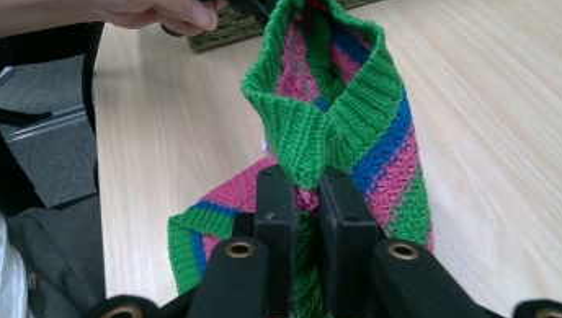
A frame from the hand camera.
Which is nearest the camera out of the spot at pixel (234, 152) and the green ribbing at pixel (319, 124)? Answer: the green ribbing at pixel (319, 124)
I want the one farther from the camera, the spot at pixel (97, 5) or the spot at pixel (365, 141). Answer: the spot at pixel (97, 5)
What's farther from the viewpoint: the spot at pixel (59, 13) or the spot at pixel (247, 35)? Answer: the spot at pixel (247, 35)
How far does the spot at pixel (520, 185) lie from the point of view of this shot, in centimetres? Answer: ~24.8 cm
Has the spot at pixel (298, 142) got more than 6 cm of space between it and the camera? (yes/no) Answer: yes
So how far is the green ribbing at pixel (319, 124) from the spot at pixel (234, 152), in centimetres? Answer: ~19.0 cm
